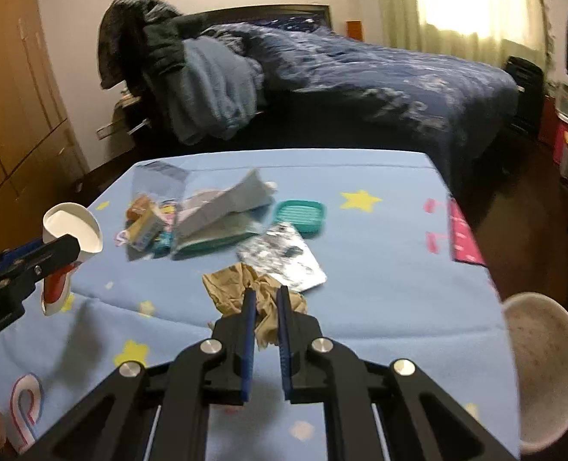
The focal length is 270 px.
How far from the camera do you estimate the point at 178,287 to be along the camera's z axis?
0.758ft

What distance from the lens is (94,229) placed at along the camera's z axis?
16.6cm

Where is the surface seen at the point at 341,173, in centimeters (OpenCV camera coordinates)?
(7.9, -7.8, 35.3)

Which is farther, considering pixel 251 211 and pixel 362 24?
pixel 362 24

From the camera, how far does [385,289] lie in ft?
0.678

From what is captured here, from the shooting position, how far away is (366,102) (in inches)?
23.04

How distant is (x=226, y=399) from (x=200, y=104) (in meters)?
0.767

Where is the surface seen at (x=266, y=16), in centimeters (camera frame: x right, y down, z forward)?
(-12.5, -200.7, 187.2)

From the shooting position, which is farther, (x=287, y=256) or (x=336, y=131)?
(x=336, y=131)

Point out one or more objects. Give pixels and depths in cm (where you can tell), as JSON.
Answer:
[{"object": "white bowl", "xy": [542, 368]}, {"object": "pink strip", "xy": [464, 239], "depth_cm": 23.3}, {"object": "crumpled brown paper wad", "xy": [236, 286], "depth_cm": 13.5}, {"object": "silver foil wrapper", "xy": [284, 263], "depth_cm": 23.3}, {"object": "teal soap dish", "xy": [301, 211], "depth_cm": 28.3}]

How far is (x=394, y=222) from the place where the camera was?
0.267 m

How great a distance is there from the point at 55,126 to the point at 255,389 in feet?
5.367

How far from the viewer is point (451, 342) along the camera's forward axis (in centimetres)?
15.9

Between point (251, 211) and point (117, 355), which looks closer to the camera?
point (117, 355)

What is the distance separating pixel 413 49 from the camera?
2.336 meters

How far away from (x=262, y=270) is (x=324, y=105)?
2.043 ft

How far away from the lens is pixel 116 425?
0.132ft

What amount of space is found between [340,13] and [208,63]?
9.166ft
